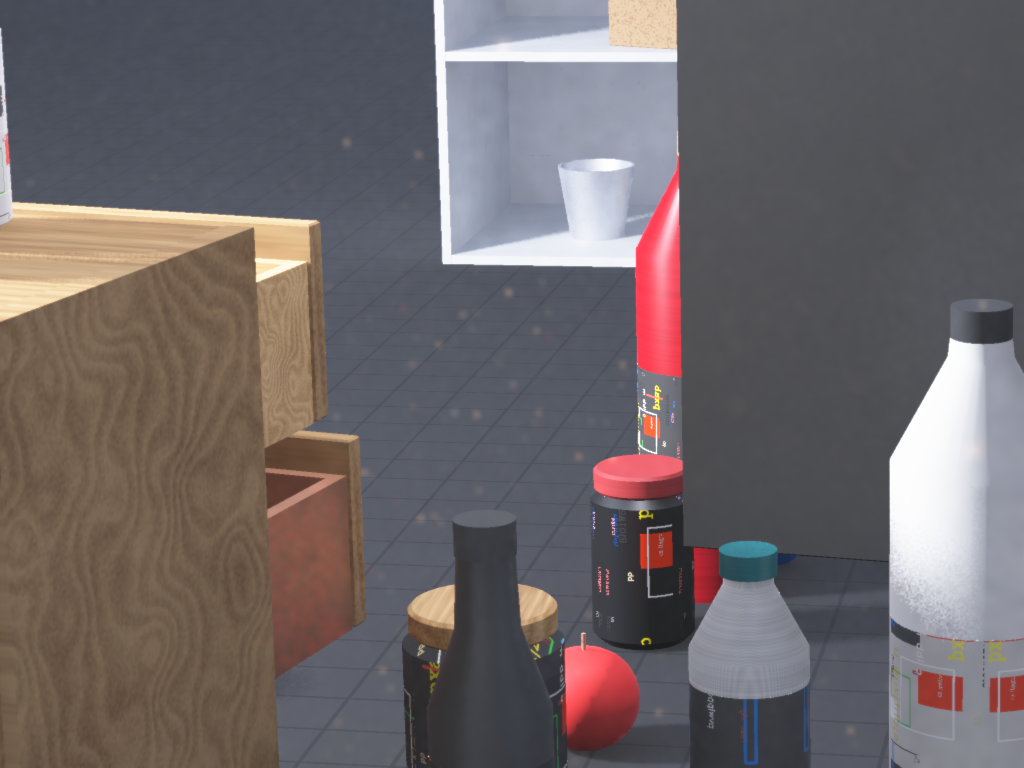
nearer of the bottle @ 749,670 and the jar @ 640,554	The bottle.
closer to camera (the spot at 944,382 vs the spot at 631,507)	The spot at 944,382.
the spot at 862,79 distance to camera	1.64 m.
